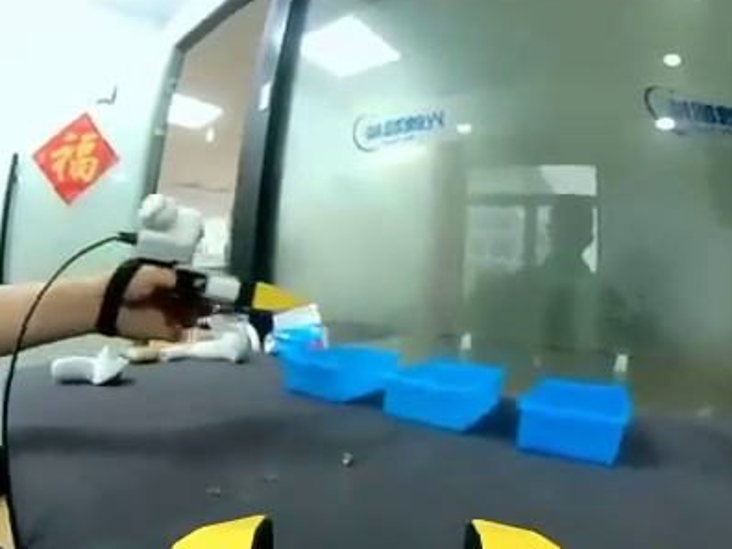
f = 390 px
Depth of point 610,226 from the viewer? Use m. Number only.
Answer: 0.563
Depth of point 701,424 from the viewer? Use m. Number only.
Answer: 0.395
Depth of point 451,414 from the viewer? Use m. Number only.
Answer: 0.411
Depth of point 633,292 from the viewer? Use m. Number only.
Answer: 0.534
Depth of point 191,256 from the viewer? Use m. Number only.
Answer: 0.382
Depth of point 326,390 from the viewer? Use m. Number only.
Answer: 0.516
